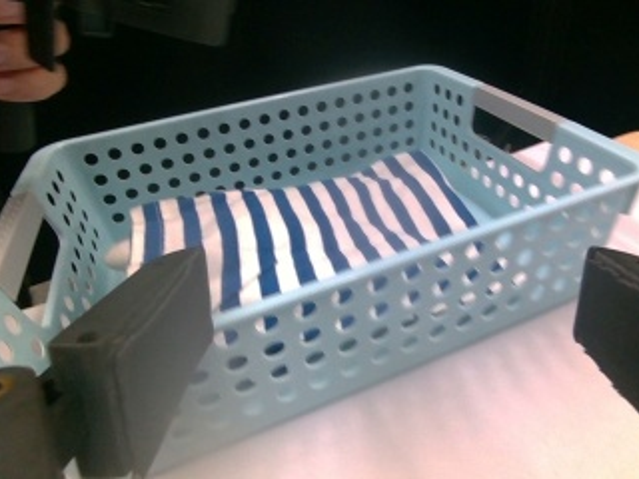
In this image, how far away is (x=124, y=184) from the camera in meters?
0.320

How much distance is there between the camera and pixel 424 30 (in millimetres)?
744

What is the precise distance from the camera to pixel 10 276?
0.194 metres

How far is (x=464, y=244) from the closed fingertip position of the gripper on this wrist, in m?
0.066

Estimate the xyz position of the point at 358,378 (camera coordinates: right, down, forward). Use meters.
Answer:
(0.019, 0.066, 0.205)

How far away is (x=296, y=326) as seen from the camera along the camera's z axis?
16.8 cm

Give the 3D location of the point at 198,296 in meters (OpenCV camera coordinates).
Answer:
(-0.024, 0.011, 0.089)

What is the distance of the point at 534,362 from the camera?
0.689ft

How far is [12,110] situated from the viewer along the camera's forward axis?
21.5cm

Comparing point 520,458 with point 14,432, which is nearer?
point 14,432

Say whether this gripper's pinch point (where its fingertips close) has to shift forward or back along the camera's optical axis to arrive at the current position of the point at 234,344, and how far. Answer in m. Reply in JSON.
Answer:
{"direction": "forward", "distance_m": 0.052}

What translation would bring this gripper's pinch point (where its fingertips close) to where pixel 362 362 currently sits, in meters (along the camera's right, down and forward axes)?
(0.002, 0.050, 0.086)

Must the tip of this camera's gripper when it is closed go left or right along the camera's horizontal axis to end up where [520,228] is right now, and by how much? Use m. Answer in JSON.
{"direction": "right", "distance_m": 0.065}

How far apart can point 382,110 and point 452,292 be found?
0.678 feet

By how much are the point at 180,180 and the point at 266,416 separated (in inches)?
7.80

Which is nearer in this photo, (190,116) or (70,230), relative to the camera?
(70,230)

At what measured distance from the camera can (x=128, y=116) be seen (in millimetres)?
728

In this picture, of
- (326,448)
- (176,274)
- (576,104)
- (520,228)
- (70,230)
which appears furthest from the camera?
(576,104)

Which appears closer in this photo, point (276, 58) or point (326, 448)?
point (326, 448)

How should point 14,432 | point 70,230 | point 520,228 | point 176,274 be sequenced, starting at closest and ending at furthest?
point 14,432
point 176,274
point 520,228
point 70,230

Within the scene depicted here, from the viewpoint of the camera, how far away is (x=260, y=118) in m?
0.332

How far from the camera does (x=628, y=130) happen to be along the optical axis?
1.048m

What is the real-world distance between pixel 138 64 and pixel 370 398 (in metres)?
0.645

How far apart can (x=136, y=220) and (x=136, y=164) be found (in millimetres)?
91

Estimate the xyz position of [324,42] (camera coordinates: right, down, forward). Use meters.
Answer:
(0.009, -0.312, 0.688)

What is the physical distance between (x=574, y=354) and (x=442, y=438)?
0.084 metres

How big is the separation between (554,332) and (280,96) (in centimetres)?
24.5
